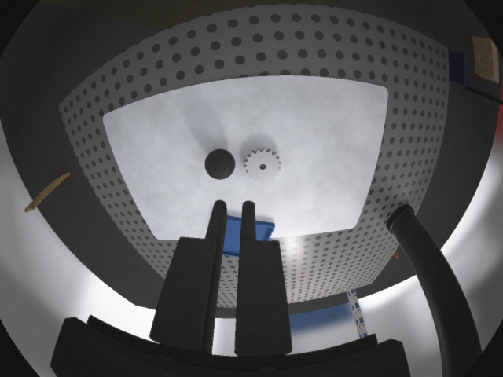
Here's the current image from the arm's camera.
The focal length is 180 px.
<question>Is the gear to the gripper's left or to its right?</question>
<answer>right</answer>
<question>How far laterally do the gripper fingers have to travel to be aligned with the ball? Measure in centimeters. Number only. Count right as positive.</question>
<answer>-2.8</answer>
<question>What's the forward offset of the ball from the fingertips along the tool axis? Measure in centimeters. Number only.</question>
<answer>10.4</answer>
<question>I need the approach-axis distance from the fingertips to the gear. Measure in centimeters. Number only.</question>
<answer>13.4</answer>
